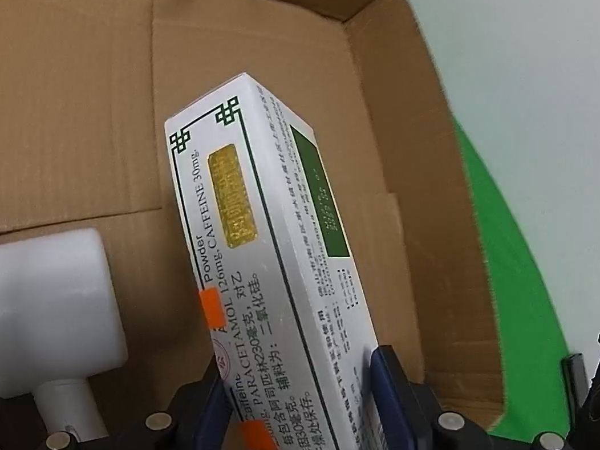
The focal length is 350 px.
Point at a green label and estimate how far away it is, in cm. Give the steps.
Position in the image: (321, 197)
Edge pixels: (304, 137), (339, 257)
Size in pixels = sqrt((339 - 304)^2 + (257 - 137)^2) = 125 px
Real size ≈ 4.5 cm
Distance = focal length * real size / size in pixels = 350 * 4.5 / 125 = 12.6 cm
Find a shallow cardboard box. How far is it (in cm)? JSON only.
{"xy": [45, 60], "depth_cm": 13.5}
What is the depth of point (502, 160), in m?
0.551
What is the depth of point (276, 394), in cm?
9.7
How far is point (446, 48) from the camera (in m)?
0.600
